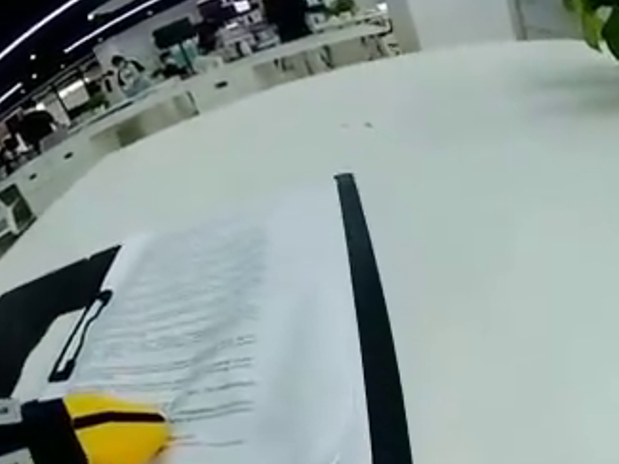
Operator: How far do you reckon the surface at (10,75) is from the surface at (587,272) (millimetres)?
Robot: 6333 millimetres.
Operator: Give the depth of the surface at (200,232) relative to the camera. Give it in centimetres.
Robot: 33.3 centimetres.
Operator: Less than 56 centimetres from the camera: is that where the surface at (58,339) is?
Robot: Yes.
